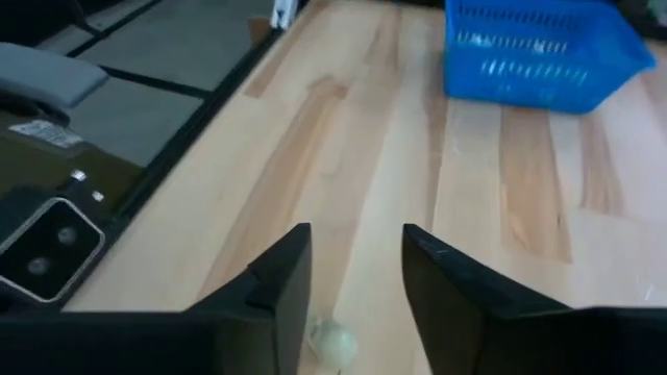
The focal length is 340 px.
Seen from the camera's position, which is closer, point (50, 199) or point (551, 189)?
point (50, 199)

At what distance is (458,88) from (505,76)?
0.125ft

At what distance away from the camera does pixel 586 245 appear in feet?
0.706

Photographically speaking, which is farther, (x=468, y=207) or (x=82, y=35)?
(x=82, y=35)

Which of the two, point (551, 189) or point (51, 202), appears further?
point (551, 189)

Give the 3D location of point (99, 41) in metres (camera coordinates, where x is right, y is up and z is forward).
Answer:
(-1.314, 0.820, 1.916)

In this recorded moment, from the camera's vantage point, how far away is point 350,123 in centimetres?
28.5

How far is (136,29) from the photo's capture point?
6.594 feet

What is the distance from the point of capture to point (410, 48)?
0.365 m

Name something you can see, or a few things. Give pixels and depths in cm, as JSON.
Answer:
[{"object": "skull", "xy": [332, 342], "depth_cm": 16.0}]

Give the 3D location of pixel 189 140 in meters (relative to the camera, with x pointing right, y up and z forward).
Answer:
(-0.111, 0.035, 0.265)

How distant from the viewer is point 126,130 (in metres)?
1.440

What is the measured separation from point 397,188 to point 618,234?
14.6 centimetres

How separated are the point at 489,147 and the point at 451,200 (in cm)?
6.8

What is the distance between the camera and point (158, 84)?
1.660m

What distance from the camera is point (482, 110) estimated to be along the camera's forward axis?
0.981 feet

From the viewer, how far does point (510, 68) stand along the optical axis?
0.896 ft

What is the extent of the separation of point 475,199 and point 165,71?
1.866m
